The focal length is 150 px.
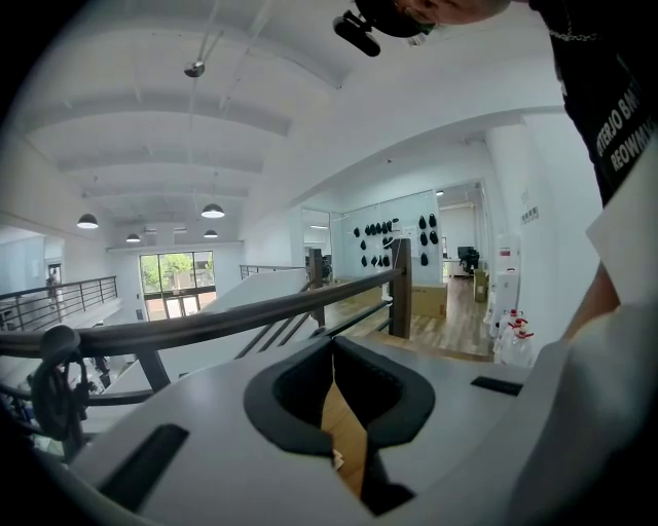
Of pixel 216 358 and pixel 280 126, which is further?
pixel 280 126

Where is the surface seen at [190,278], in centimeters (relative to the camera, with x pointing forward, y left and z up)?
(496.7, 558.1, -69.4)

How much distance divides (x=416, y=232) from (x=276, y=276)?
2720 mm

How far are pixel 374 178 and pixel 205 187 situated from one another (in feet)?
15.395

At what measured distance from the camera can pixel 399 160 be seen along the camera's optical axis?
9.436 ft

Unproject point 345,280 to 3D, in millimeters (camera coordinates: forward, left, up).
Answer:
(3803, -390, -480)

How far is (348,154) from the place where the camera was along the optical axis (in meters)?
1.549

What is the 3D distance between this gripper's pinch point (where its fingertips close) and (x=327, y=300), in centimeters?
58.0

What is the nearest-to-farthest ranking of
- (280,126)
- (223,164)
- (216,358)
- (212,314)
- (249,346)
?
1. (212,314)
2. (216,358)
3. (249,346)
4. (280,126)
5. (223,164)

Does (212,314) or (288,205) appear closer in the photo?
(212,314)

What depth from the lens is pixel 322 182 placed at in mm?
1938

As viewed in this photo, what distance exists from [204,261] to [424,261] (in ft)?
24.303

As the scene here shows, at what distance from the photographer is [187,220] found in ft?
14.708

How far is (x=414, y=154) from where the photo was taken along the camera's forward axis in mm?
2617

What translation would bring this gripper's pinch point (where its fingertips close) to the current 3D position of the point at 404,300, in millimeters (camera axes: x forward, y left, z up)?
(1205, -670, -302)

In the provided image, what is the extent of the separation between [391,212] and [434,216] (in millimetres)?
935

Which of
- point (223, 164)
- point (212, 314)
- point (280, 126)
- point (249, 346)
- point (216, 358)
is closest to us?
point (212, 314)

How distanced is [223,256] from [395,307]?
6.597 m

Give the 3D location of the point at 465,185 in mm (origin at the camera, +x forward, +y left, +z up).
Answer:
(2156, -2492, 1412)

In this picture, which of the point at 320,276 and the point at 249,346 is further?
the point at 320,276

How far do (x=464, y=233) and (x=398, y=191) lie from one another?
384.5cm

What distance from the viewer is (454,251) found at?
494.5 centimetres

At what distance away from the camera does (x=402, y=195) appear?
2.978 metres

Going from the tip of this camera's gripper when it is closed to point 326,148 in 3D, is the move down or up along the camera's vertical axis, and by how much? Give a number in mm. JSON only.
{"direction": "up", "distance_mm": 1553}

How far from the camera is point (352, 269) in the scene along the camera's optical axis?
4.112 metres

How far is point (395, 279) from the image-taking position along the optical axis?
1.222m

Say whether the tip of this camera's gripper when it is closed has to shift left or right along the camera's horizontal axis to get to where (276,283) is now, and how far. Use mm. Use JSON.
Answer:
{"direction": "left", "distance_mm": 746}
